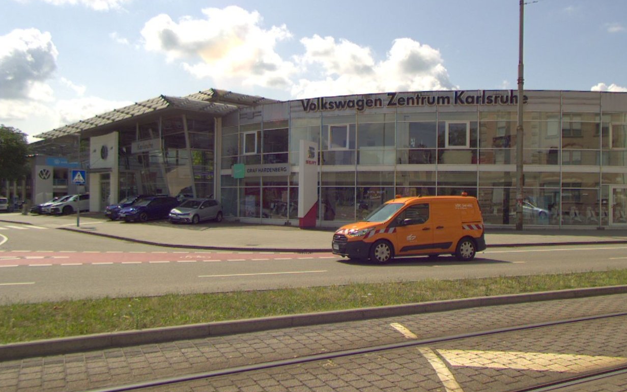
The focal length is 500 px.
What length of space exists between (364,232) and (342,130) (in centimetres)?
1982

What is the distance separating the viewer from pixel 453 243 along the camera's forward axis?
45.9 ft

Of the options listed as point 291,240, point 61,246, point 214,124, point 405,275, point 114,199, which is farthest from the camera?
point 114,199

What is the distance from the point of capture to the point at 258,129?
35022mm

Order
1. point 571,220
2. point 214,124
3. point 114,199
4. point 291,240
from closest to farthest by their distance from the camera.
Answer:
point 291,240
point 571,220
point 214,124
point 114,199

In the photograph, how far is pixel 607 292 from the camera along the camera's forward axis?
832cm

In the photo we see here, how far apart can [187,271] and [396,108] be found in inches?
760

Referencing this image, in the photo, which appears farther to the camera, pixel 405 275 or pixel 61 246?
pixel 61 246

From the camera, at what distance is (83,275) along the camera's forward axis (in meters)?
9.79

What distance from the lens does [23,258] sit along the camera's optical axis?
12.7 m

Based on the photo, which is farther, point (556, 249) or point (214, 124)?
point (214, 124)

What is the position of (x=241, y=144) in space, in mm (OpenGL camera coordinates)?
(-4672, 3254, -32661)

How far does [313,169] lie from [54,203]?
25581 millimetres

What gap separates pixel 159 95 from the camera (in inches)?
1180

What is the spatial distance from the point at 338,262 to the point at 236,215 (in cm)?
2110

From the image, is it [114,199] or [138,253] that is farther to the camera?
[114,199]

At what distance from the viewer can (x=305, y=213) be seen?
1088 inches

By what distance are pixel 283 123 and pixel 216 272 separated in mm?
20851

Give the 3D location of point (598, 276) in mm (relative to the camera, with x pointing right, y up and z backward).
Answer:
(5385, -1457, -9526)

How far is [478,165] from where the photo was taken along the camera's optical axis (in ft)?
88.4

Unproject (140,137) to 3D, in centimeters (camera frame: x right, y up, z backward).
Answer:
(-1250, 407, -3596)

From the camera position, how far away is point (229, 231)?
75.5ft

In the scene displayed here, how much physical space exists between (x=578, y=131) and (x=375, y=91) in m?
14.3
